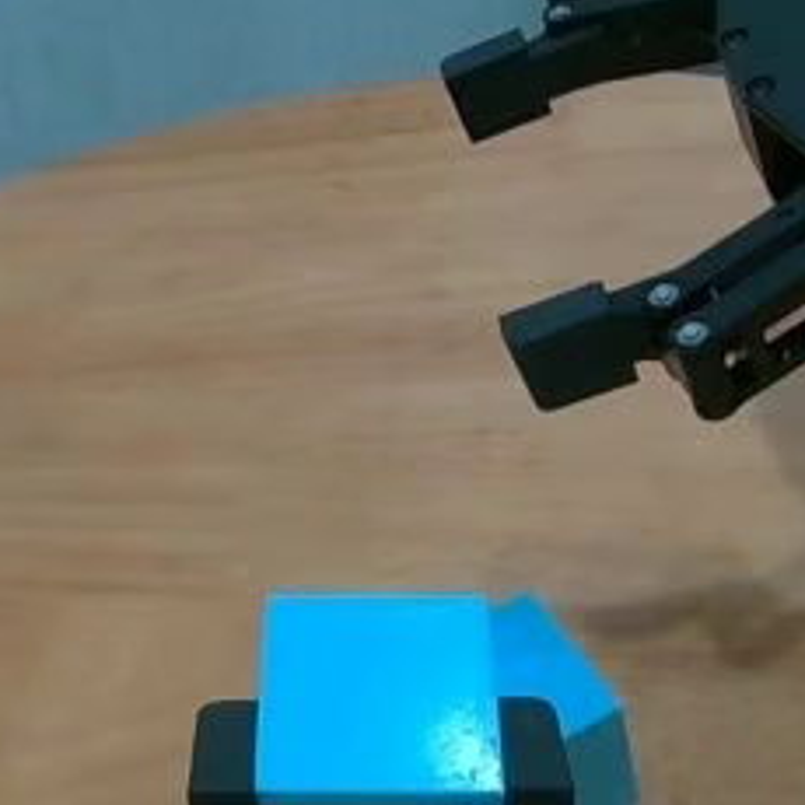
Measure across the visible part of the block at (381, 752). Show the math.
True size ≈ 2.9 cm
Opposite edges: (257, 752), (498, 752)
Size in pixels = 498 − 257 = 241 px
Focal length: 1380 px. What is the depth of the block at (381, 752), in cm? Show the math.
Depth = focal length × true size ÷ size in pixels = 1380 × 2.9 ÷ 241 = 16.6 cm
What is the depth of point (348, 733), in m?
0.17
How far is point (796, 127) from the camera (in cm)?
22.1
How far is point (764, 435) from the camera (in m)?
0.33
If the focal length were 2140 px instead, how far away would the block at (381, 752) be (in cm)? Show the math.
Depth = focal length × true size ÷ size in pixels = 2140 × 2.9 ÷ 241 = 25.8 cm
